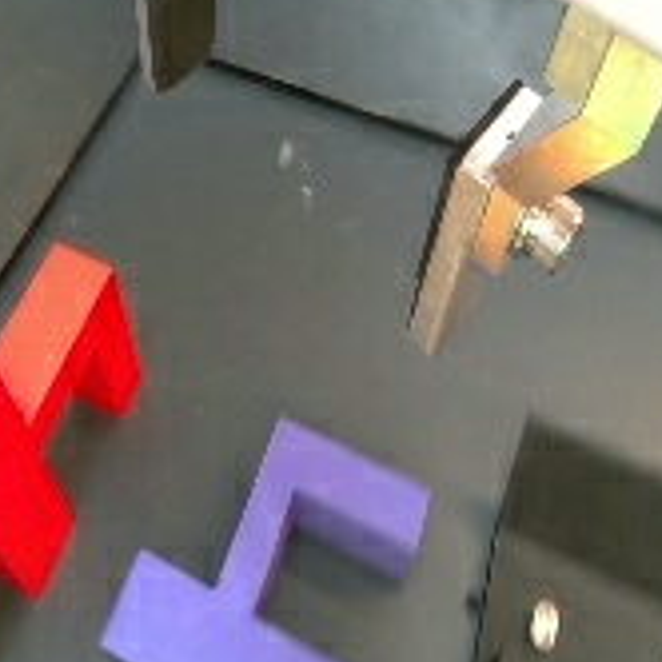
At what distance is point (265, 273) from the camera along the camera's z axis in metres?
0.35

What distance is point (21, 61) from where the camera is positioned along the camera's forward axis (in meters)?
0.34

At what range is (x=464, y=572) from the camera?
0.926 feet

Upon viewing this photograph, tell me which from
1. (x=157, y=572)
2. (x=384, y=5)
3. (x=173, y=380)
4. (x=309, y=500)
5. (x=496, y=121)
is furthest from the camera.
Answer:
(x=384, y=5)

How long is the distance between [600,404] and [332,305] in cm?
13.6

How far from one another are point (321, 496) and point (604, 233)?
216 mm

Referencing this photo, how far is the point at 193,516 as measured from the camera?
283 mm

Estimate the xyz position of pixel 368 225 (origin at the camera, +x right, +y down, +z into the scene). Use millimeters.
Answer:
(21, -46, 366)

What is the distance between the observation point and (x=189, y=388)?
1.021 feet

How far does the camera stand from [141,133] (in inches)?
15.27

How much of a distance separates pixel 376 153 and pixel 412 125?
1.20 inches

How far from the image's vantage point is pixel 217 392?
312mm

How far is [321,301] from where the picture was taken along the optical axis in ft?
1.12

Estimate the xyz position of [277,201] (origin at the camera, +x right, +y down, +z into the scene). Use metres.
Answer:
(-0.032, -0.058, 0.370)

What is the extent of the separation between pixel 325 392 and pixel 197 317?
0.247 feet

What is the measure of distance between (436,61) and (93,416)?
0.25 m

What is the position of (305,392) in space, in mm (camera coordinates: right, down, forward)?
(-14, 23, 315)

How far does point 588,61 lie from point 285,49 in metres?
0.33

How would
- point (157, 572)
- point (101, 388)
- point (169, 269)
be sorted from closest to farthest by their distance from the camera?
1. point (157, 572)
2. point (101, 388)
3. point (169, 269)

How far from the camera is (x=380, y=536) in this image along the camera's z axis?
0.26 meters

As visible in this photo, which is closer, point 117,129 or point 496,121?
point 496,121

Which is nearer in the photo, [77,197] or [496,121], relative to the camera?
[496,121]
